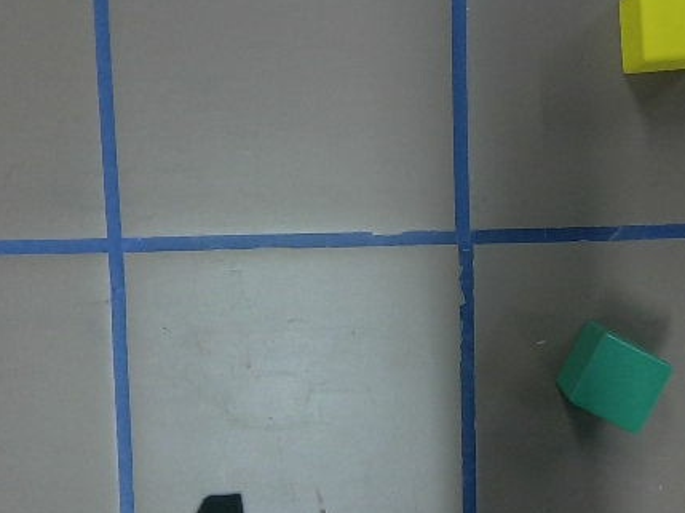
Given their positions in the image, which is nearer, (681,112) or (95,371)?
(681,112)

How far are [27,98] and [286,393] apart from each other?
26.6 centimetres

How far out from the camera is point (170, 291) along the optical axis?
1.707ft

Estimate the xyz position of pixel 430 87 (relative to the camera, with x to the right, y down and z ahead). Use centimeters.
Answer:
(5.9, -11.4, 49.0)

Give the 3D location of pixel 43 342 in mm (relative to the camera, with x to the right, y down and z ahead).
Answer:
(-205, 59, 532)

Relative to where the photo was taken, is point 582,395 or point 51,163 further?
point 51,163

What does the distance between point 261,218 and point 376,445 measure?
0.18 m

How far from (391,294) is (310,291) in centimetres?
5.6

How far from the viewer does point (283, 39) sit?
49.6 cm

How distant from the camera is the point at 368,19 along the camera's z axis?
1.606 feet

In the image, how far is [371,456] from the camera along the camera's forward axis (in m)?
0.52

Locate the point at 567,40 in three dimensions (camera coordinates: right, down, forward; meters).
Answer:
(0.150, -0.144, 0.479)

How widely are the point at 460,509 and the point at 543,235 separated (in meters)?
0.20

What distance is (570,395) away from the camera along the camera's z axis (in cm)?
45.8

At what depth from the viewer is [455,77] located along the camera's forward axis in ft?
1.60

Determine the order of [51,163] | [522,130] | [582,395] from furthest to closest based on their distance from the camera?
[51,163] → [522,130] → [582,395]

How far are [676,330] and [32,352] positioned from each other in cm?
44.4

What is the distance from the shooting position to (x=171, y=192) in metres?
0.51

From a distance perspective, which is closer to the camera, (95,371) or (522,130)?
(522,130)

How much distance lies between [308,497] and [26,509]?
0.20 metres

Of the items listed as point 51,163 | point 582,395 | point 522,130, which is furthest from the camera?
point 51,163

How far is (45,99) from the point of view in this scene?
0.52 meters

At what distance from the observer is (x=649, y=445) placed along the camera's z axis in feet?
1.64
